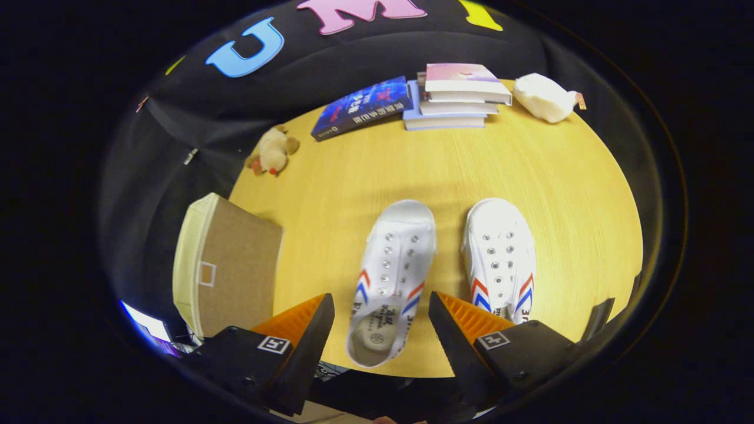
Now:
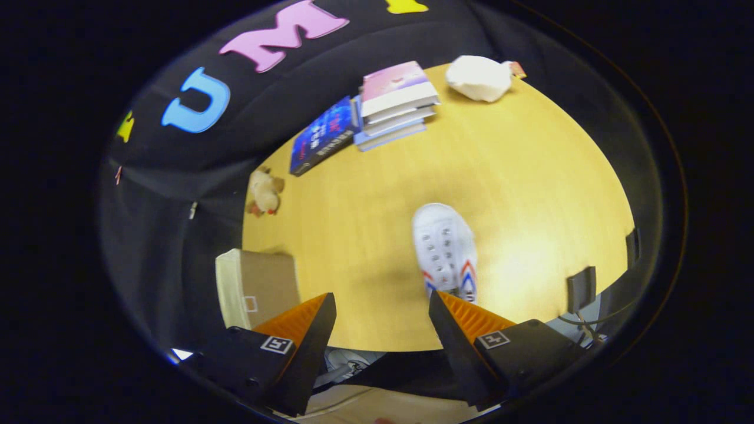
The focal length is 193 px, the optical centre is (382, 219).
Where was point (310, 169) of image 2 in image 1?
[336, 136]
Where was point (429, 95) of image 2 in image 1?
[503, 92]
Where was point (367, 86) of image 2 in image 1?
[431, 71]
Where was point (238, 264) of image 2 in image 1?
[210, 217]
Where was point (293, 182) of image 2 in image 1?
[309, 146]
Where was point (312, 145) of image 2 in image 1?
[349, 110]
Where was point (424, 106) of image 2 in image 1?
[493, 102]
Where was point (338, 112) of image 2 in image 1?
[390, 86]
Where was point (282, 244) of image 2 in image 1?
[274, 211]
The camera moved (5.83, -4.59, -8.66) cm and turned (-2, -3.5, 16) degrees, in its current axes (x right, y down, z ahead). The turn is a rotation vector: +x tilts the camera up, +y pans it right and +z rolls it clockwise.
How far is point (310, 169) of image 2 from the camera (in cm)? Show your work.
Match in image 1: (336, 136)
Lens distortion: too large to triangulate
Estimated depth ≈ 52.8 cm
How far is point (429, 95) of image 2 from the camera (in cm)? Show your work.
Match in image 1: (503, 92)
Lens distortion: too large to triangulate
Estimated depth ≈ 27.9 cm
